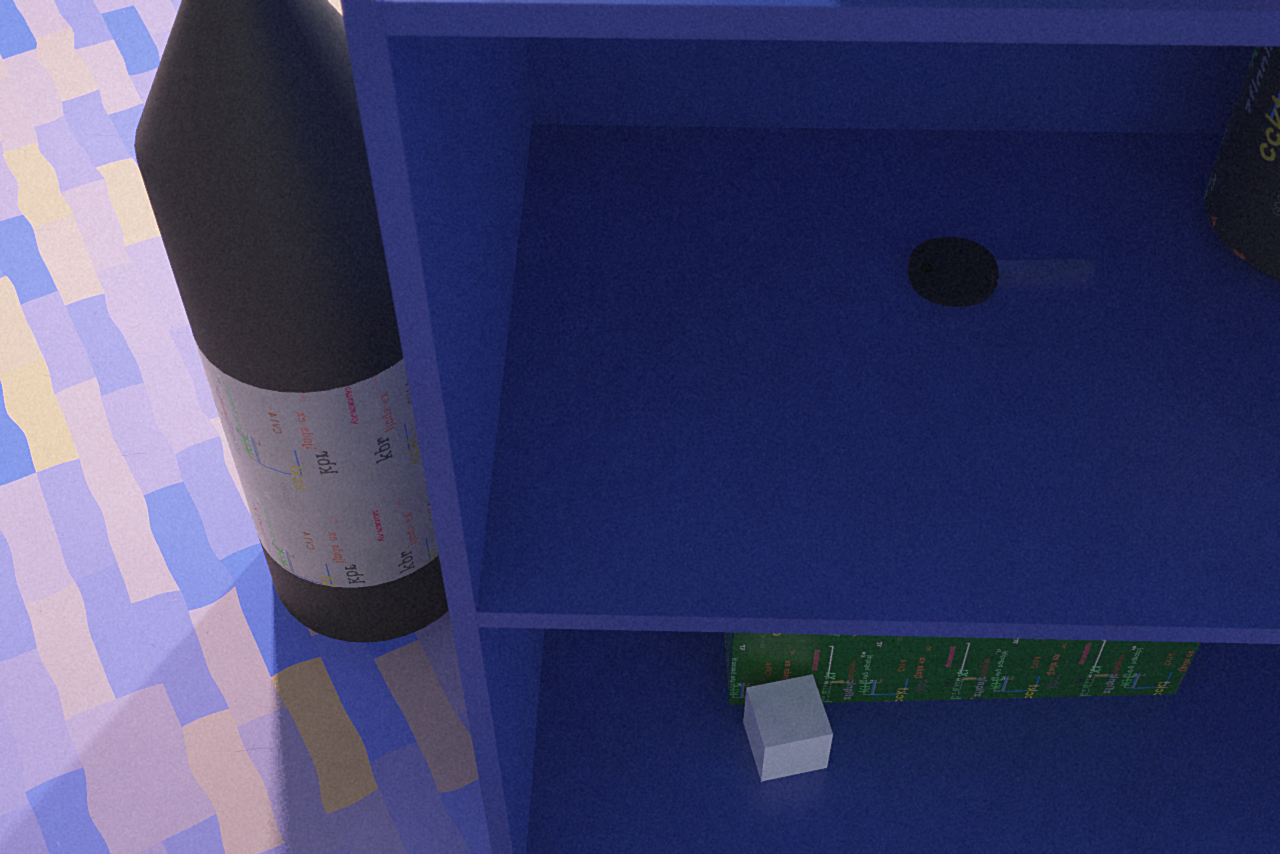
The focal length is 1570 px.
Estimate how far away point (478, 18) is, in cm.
27.5
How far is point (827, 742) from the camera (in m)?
0.584
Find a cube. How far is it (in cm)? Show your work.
Pixel: (787, 727)
Opposite edges: (778, 681), (797, 773)
Size in the image = √((797 − 778)² + (773 − 681)²) = 94 px
Physical size ≈ 3.5 cm
Distance = focal length × physical size / size in the image = 1570 × 3.5 / 94 = 58.5 cm
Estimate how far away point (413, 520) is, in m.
0.598
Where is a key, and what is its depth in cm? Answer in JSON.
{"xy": [974, 271], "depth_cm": 49.6}
